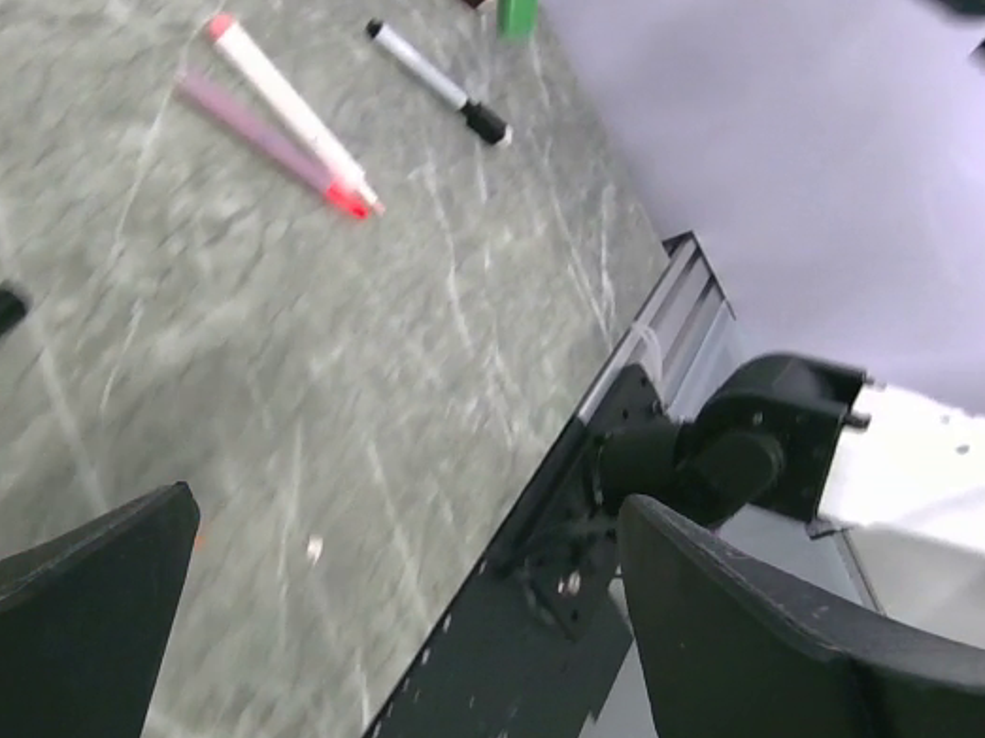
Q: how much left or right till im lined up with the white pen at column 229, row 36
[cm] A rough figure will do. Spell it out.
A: nine centimetres left
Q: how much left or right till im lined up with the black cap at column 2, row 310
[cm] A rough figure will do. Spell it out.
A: thirteen centimetres left
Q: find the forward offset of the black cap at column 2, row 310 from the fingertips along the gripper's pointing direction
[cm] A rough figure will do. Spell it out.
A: nine centimetres
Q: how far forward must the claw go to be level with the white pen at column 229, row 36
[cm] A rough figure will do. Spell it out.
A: twenty-five centimetres
